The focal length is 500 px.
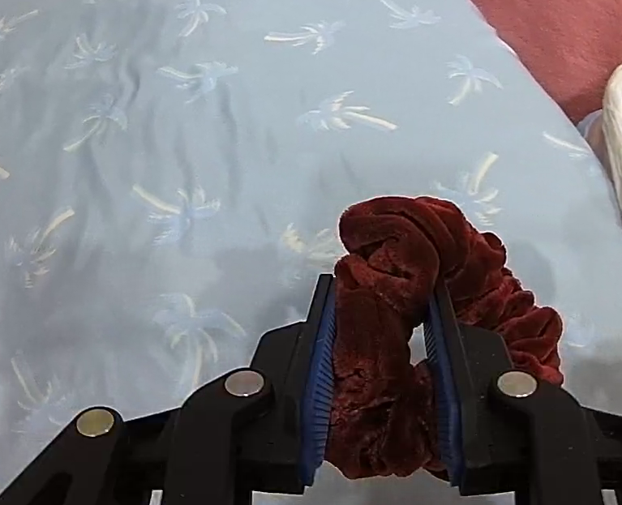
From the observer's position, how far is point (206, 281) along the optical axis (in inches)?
9.70

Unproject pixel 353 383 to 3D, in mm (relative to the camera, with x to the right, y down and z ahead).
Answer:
(9, 31, 115)

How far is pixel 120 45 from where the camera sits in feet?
1.11

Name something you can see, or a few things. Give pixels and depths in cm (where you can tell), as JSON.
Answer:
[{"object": "scrunchie", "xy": [415, 337]}, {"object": "cushion", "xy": [90, 135], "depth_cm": 29.5}]

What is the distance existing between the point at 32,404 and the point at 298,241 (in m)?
0.16

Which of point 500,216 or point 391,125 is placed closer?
point 500,216

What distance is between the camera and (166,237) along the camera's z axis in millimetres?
259

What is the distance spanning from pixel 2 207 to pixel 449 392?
0.954 ft

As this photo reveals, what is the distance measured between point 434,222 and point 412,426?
49mm

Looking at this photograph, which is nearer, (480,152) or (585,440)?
(585,440)

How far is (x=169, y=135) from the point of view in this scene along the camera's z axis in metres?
0.29

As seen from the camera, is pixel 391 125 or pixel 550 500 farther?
pixel 391 125

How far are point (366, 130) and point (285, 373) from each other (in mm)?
226

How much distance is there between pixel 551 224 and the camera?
0.837ft

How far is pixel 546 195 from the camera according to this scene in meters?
0.26

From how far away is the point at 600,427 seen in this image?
71mm

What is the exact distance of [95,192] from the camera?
0.27 meters

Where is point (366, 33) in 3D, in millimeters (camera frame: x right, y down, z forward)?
(38, -160, 339)
